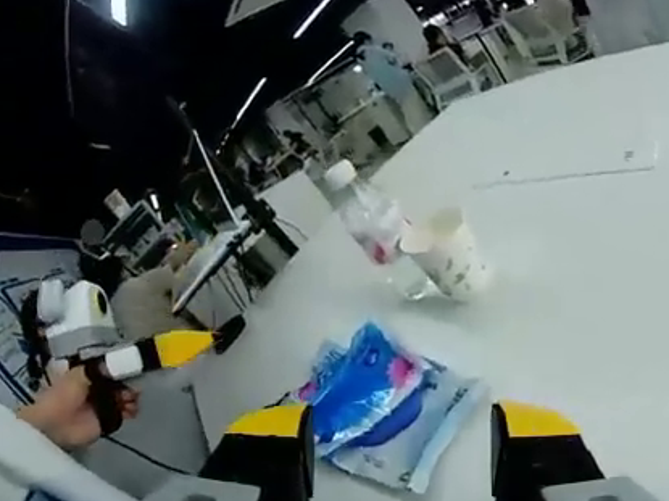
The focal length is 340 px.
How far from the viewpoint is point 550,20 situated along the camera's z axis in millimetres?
1752

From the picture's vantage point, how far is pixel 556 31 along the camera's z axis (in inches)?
69.37

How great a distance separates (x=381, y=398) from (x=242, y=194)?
74.9cm

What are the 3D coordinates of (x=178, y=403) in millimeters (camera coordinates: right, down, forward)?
(-315, 289, 564)

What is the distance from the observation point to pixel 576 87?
539 mm

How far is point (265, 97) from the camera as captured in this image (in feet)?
17.254

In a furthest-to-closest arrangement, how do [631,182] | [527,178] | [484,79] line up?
[484,79], [527,178], [631,182]

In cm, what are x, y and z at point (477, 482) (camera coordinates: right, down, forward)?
(9.0, 15.9, 17.6)

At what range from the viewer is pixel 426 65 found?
2747 mm

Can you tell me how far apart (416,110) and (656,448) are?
3.895 meters

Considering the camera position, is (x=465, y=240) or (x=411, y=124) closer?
(x=465, y=240)

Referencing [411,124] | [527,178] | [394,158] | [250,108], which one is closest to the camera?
[527,178]

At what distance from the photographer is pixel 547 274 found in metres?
0.273

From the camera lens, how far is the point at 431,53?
8.749ft

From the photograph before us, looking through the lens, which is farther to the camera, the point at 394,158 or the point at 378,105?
the point at 378,105

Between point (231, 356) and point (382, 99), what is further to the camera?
point (382, 99)

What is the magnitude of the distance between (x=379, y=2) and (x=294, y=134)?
274.4 centimetres

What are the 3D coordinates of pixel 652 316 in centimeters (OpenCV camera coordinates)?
(22.6, 4.9, 16.2)

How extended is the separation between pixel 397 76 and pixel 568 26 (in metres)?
1.907

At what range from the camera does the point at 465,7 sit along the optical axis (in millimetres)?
2630

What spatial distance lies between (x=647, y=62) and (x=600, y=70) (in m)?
0.132

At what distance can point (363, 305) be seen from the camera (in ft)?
1.510

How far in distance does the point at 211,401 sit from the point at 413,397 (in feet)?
1.411
